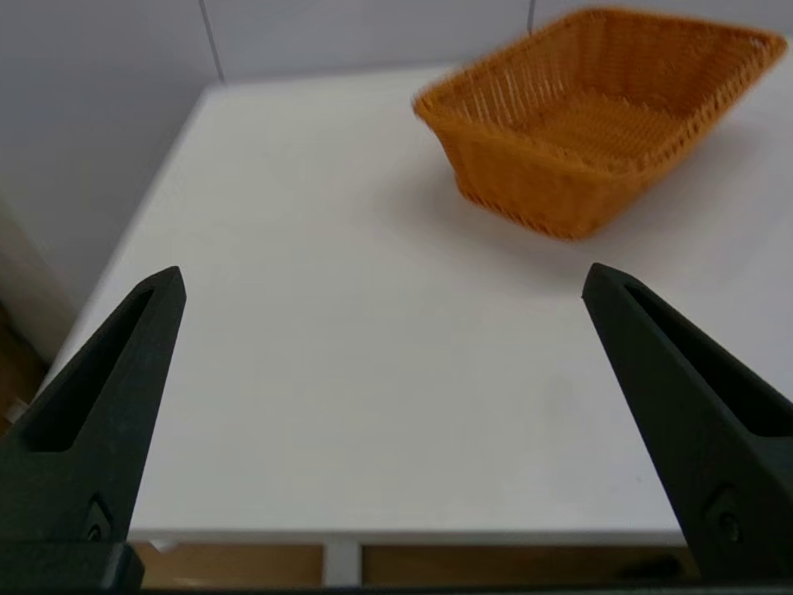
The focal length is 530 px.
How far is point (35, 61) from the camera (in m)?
0.714
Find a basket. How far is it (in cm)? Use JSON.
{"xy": [571, 116], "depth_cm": 55.1}
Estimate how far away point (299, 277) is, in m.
0.422
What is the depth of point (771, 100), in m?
0.554
